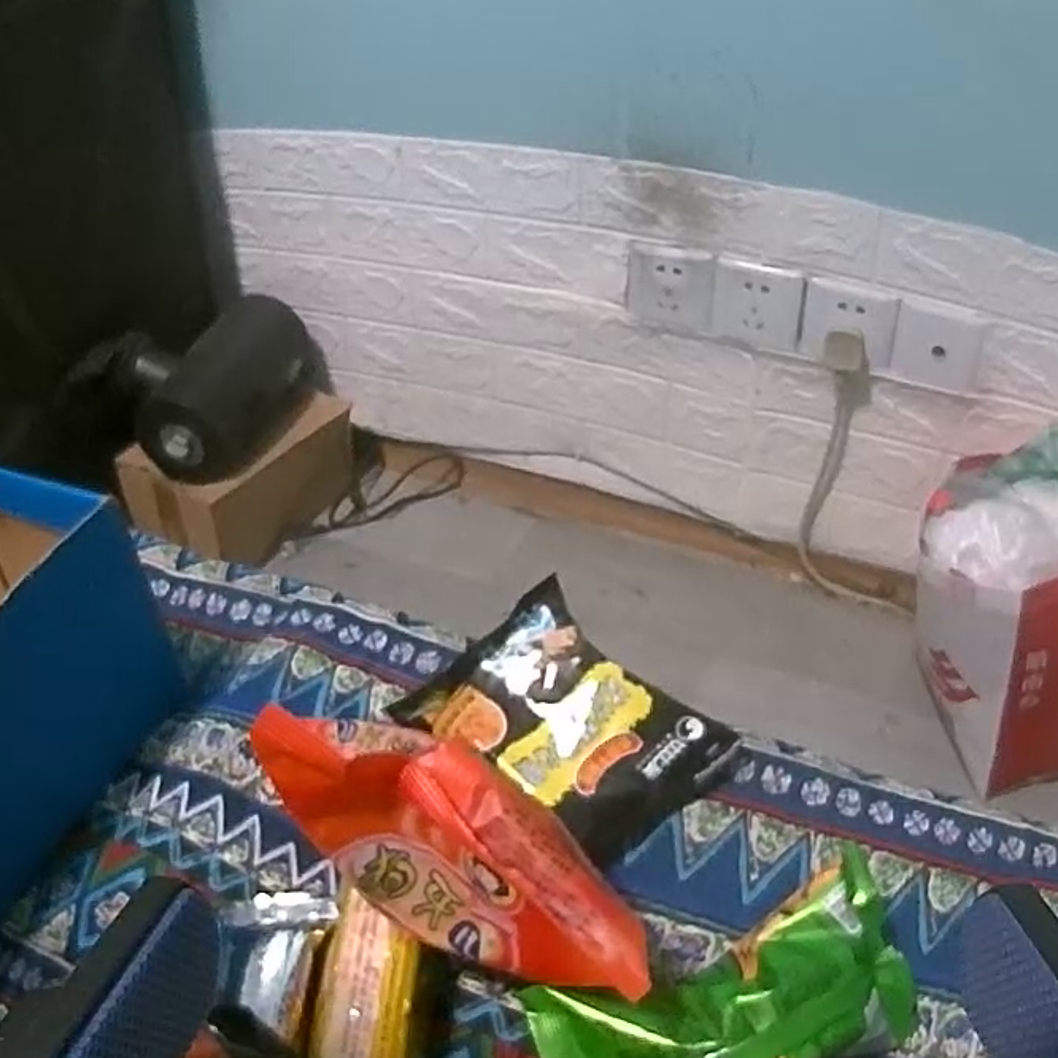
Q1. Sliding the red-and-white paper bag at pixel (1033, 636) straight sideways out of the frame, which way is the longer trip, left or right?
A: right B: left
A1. B

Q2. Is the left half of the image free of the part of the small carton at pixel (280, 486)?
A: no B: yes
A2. A

